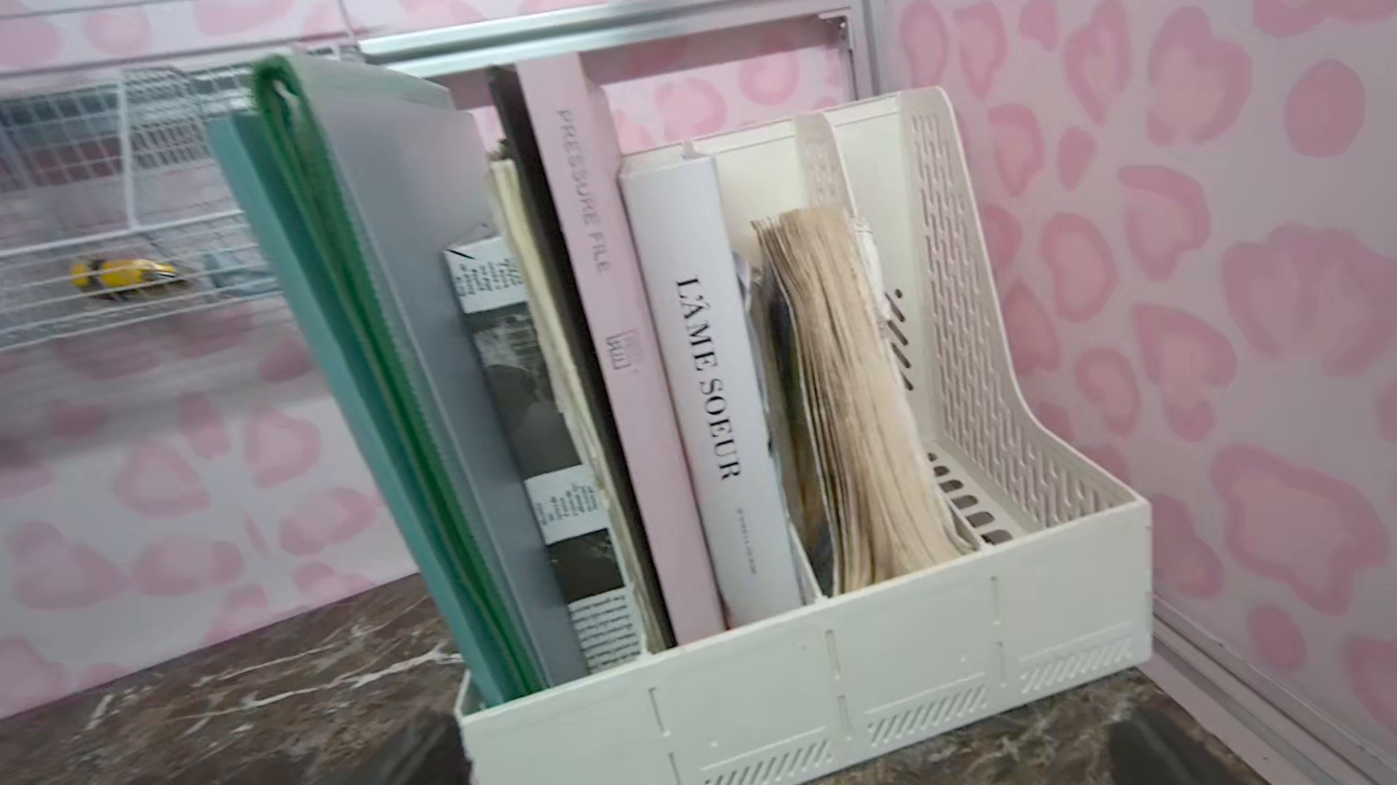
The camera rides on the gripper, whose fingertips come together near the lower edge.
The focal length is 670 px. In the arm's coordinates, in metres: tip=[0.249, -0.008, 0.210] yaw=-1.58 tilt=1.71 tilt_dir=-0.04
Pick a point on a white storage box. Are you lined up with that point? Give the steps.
White storage box: at (659, 742)
Going straight down, the gripper lands: below the picture
Offset right in the picture ≈ -0.086 m
Offset up in the picture ≈ 0.159 m
Picture right, in the arm's axes = (cos(yaw), sin(yaw)) = (cos(-1.58), sin(-1.58)) = (-0.009, -1.000)
Picture up, in the arm's axes = (-sin(yaw), cos(yaw)) = (1.000, -0.009)
Move = offset right · picture right + offset up · picture up = -0.086 · (-0.009, -1.000) + 0.159 · (1.000, -0.009) = (0.160, 0.085) m
Goal = tip + move = (0.249, -0.008) + (0.160, 0.085) = (0.409, 0.077) m
Distance to move = √(0.160² + 0.085²) = 0.181 m
Lined up (within 0.02 m)? 0.181 ≥ 0.02, so no
